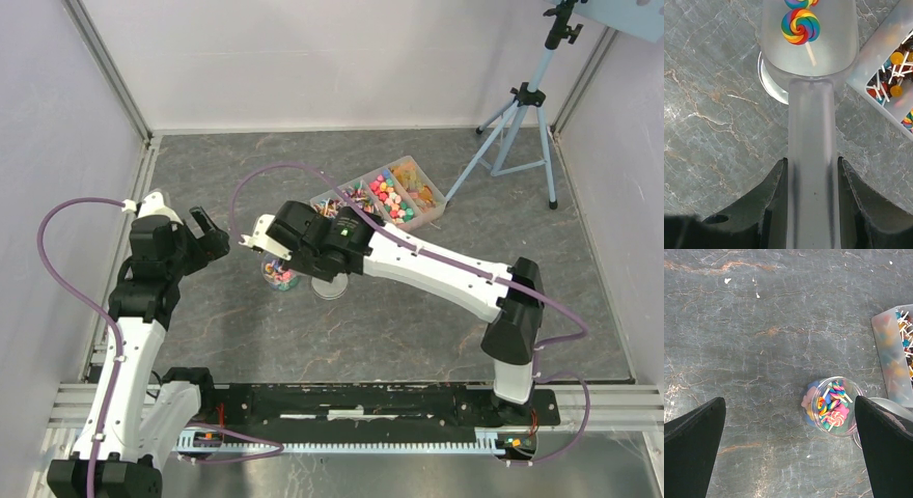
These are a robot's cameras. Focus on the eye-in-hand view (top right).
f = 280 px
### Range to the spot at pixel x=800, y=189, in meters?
about 0.132 meters

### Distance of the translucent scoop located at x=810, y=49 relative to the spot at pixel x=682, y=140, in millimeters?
about 220 millimeters

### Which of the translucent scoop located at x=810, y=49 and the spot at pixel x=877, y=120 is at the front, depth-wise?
the translucent scoop located at x=810, y=49

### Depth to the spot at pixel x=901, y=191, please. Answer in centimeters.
about 43.7 centimeters

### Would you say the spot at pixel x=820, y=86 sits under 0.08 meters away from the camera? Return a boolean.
false

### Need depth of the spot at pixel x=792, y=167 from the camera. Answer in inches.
about 5.3 inches

